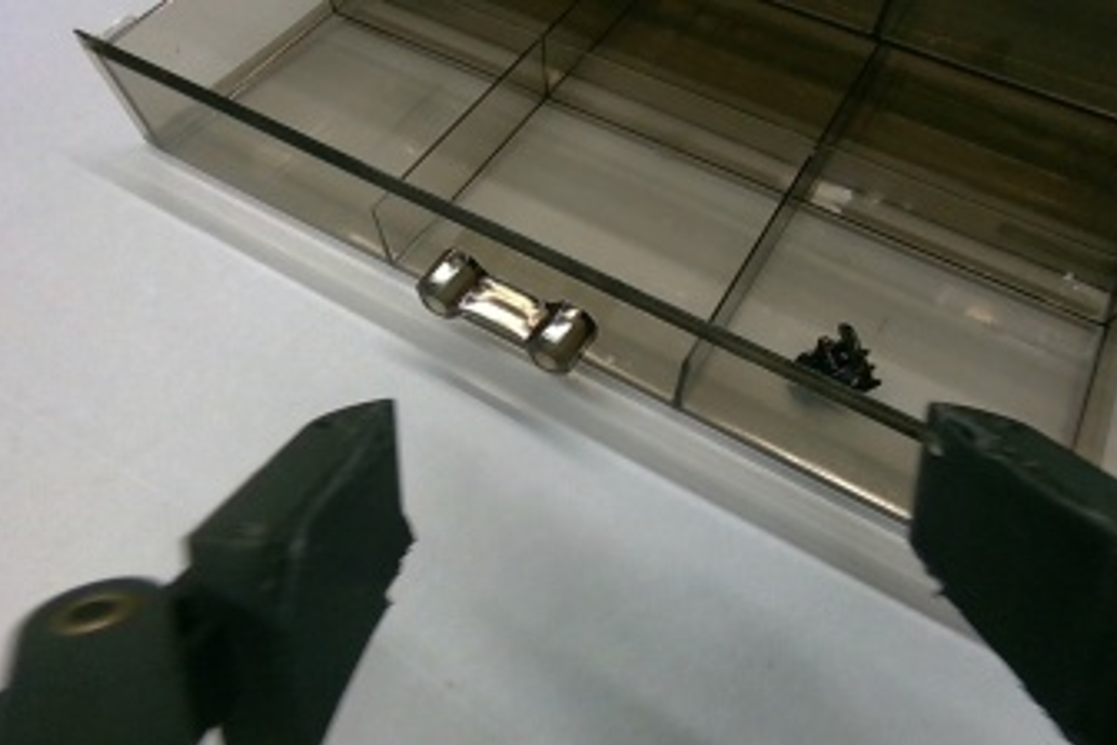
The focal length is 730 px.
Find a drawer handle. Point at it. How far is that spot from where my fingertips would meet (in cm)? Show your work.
Where the fingertips would meet: at (651, 440), depth ≈ 11.2 cm
Drawer handle: at (550, 327), depth ≈ 13.2 cm
Ahead = object depth − fingertip depth = 13.2 − 11.2 = 2.0 cm
Right of the fingertips ≈ -1.7 cm
Down from the fingertips ≈ -1.9 cm
Distance = √(ahead² + right² + down²) = √(2.0² + (-1.7)² + (-1.9)²) = 3.2 cm
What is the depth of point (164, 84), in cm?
15.1
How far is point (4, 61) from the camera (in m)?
0.196
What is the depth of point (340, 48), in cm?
20.3
